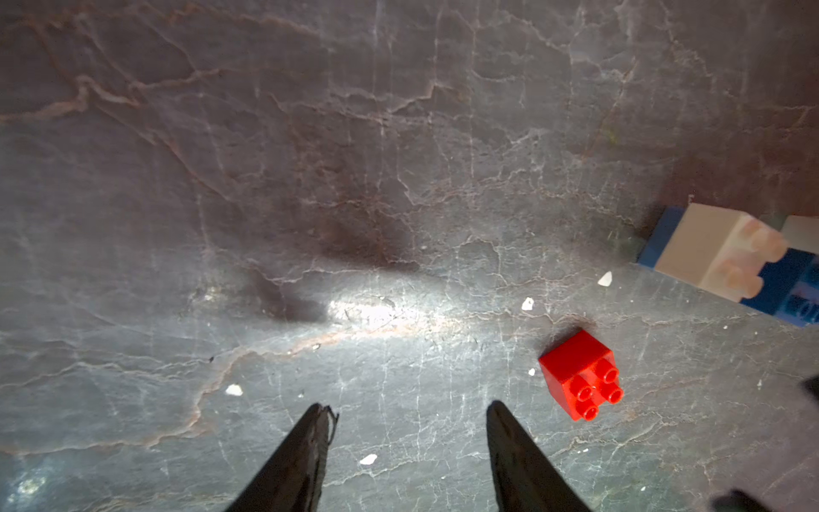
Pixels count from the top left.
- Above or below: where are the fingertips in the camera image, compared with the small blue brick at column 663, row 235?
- below
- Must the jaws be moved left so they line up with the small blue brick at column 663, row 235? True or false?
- false
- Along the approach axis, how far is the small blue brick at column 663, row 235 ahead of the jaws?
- 7.3 cm
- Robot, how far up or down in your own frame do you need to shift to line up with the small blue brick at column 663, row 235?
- 3.0 cm up
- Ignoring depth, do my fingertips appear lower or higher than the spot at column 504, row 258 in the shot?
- lower
